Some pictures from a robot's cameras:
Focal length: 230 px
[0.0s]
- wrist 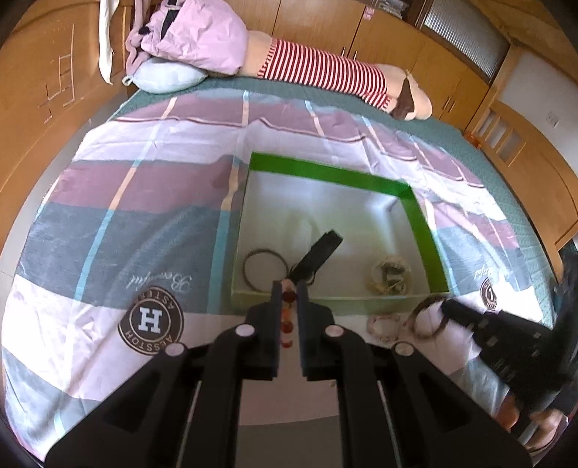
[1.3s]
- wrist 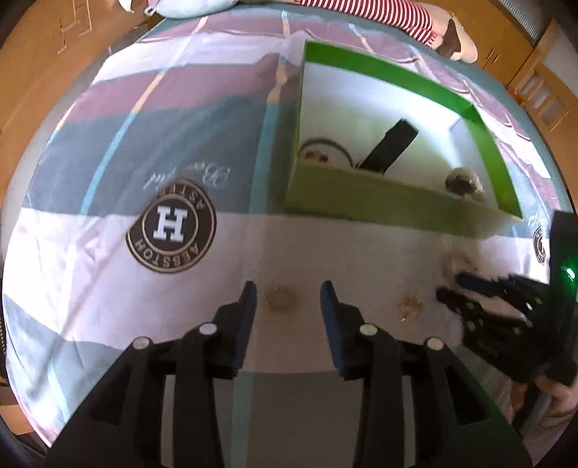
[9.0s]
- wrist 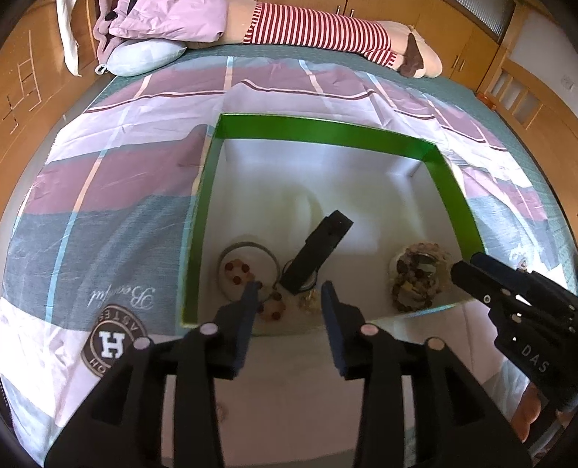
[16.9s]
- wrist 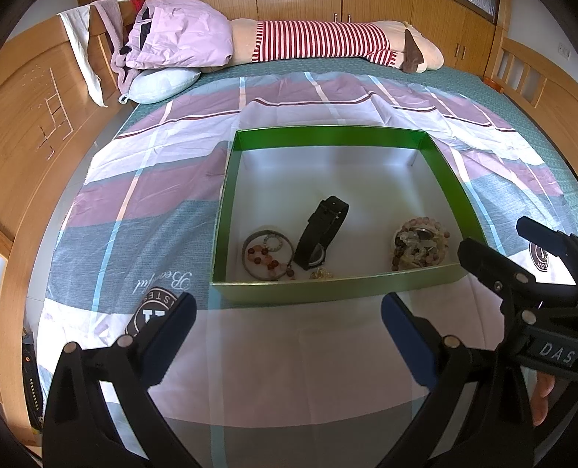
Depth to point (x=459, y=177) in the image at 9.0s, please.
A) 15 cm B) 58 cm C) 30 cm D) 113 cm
C
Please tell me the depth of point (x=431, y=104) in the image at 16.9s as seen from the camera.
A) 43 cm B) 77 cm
A
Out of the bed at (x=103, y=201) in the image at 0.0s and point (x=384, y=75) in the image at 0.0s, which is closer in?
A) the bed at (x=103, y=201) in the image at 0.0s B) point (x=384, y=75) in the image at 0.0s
A
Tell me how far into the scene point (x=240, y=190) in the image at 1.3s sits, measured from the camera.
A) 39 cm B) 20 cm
B
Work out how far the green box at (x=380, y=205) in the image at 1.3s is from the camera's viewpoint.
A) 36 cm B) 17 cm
B
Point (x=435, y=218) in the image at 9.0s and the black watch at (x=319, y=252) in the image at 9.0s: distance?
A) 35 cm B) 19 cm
B
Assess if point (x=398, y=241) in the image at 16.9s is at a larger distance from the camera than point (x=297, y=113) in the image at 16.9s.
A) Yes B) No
B
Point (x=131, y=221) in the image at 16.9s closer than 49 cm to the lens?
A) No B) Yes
B
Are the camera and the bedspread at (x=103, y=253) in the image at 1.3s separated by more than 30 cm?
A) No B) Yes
A
